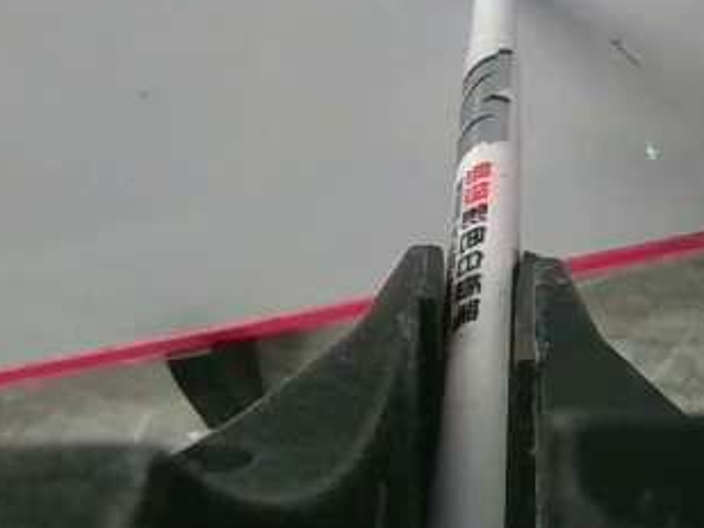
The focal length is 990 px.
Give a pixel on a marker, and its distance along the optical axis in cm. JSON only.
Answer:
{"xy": [486, 128], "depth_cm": 15.1}

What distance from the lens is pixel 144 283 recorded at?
26.6 cm

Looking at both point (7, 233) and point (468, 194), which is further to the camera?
point (7, 233)

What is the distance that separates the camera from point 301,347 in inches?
11.67

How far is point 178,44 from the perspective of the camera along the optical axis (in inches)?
8.26

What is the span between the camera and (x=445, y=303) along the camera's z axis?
0.430ft

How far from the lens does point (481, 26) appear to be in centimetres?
17.3

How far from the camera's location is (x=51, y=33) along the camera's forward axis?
0.685 ft

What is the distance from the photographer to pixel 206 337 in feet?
0.923

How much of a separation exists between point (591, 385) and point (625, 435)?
0.059 meters

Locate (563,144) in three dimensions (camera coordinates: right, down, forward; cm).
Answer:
(5.0, -2.8, 22.9)

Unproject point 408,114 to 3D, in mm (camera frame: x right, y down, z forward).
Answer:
(13, -34, 223)

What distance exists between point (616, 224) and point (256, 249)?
3.59 inches

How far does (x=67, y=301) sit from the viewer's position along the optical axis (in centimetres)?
27.1

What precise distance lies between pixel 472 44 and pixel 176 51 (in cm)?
7.0

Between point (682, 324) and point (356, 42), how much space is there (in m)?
0.134

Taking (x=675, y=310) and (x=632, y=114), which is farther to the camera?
(x=675, y=310)

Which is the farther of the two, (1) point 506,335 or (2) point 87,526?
(1) point 506,335
